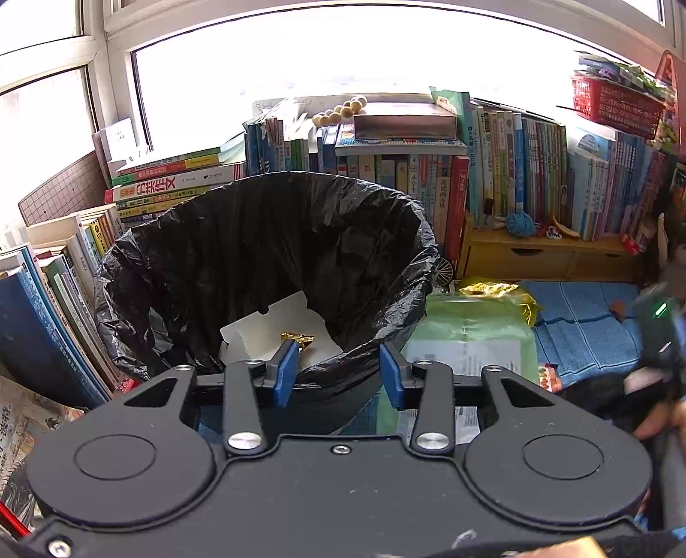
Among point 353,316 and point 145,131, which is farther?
point 145,131

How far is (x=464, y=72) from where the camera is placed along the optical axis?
1.964ft

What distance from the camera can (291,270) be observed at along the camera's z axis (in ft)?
1.298

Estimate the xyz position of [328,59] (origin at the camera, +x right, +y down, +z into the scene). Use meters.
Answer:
(-0.028, -0.475, 0.611)

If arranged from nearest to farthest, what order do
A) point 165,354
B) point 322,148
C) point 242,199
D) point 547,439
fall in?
1. point 547,439
2. point 165,354
3. point 242,199
4. point 322,148

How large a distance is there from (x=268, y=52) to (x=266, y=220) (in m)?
0.504

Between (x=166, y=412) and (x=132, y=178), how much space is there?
55.0 cm

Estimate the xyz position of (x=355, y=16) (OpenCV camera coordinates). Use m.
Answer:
(0.032, -0.560, 0.541)

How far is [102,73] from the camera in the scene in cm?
48.6

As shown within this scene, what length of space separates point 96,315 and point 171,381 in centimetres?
17.4

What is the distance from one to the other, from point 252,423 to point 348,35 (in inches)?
29.69

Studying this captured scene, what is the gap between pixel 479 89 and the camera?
0.619 meters

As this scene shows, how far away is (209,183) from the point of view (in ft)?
1.504

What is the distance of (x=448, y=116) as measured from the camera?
445 millimetres

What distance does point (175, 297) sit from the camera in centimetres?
33.8

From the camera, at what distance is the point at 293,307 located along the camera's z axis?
40.4 centimetres

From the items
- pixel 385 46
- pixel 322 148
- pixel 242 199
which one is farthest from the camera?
pixel 385 46

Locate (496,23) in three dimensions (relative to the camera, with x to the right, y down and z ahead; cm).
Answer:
(35.8, -56.8, 50.4)

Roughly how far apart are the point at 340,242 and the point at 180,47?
69.1 cm

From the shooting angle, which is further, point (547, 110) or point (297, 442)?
point (547, 110)

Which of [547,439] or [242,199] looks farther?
[242,199]

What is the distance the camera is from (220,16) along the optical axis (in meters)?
0.460

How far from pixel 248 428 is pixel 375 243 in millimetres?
266
